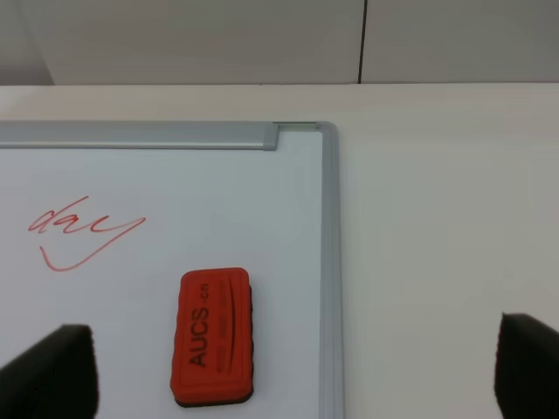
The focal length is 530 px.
the eraser near (215,336) z-depth	36.9 cm
depth of pixel (161,209)	49.0 cm
nearest pick (pixel (397,278), pixel (534,98))	pixel (397,278)
pixel (46,267) distance from viewpoint	44.9 cm
camera range to pixel (449,55)	61.5 cm
pixel (344,395) distance from viewpoint	36.4 cm
the eraser near (215,336) distance from pixel (449,55)	43.3 cm
